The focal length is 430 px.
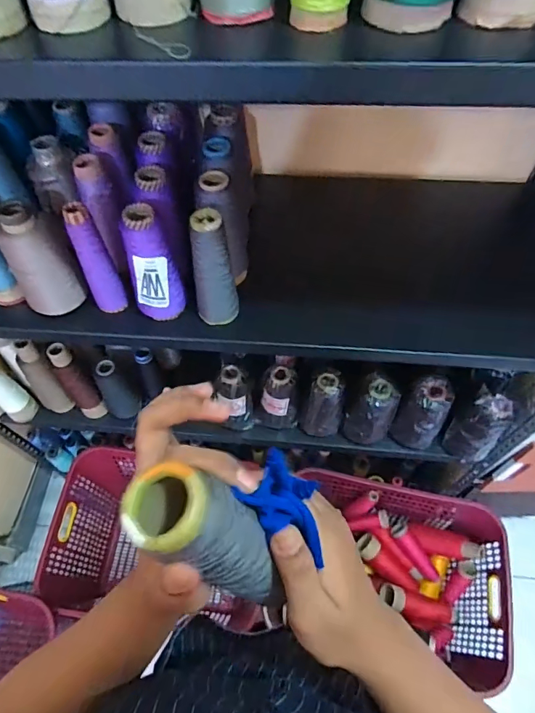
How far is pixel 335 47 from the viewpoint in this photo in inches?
15.72

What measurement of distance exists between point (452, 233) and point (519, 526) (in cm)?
105.9

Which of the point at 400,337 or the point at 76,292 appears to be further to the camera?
the point at 400,337

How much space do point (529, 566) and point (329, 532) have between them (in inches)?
59.79

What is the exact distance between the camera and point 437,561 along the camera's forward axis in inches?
46.66

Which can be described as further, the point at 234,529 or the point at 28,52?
the point at 28,52

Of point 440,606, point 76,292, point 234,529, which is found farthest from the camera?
point 440,606

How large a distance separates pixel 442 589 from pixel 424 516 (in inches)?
8.15

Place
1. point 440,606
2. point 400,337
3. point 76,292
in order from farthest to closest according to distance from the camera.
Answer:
point 440,606 > point 400,337 > point 76,292

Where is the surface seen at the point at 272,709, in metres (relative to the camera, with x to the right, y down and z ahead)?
(0.003, 0.228, 0.266)

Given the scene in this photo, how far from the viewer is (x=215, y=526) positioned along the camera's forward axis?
0.605 ft

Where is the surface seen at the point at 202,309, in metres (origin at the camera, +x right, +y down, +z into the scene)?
(-0.097, -0.069, 0.643)

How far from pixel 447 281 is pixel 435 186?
0.671ft

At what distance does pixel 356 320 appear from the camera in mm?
1061

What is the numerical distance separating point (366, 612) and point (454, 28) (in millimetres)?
458

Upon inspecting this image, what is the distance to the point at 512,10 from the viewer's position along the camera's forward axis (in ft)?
1.19

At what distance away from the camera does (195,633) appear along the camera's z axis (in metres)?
0.47

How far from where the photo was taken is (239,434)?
958 mm

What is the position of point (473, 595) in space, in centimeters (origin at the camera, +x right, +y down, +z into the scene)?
(50.6, 59.0, 105.9)

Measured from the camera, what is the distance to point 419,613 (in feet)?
3.54

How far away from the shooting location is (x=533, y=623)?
1.35 meters

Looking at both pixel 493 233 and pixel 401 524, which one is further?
pixel 401 524

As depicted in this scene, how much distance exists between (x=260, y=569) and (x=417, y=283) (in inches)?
36.79
